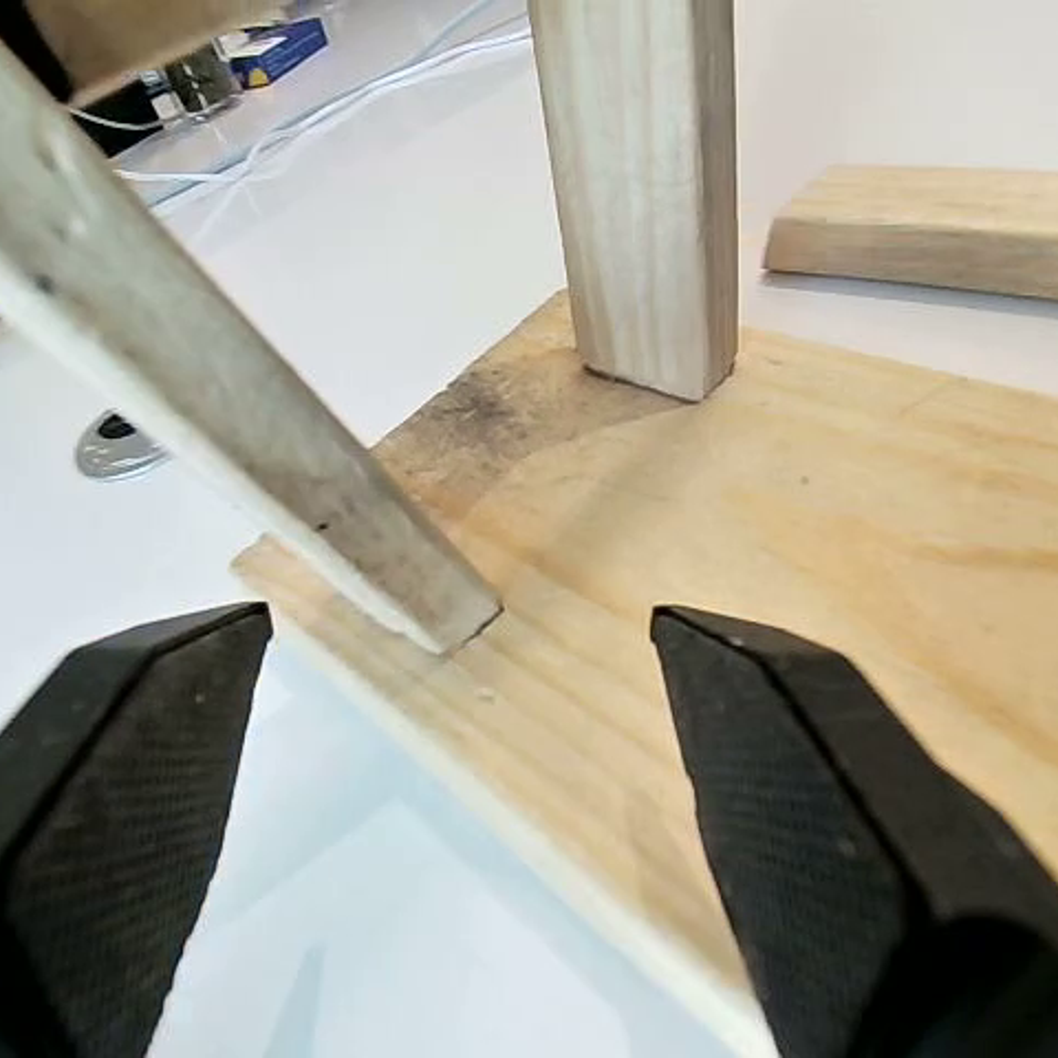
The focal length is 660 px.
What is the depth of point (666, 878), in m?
0.106
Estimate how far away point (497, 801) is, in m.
0.120
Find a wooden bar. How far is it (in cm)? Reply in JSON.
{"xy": [638, 71], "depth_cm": 13.6}
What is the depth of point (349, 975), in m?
0.115
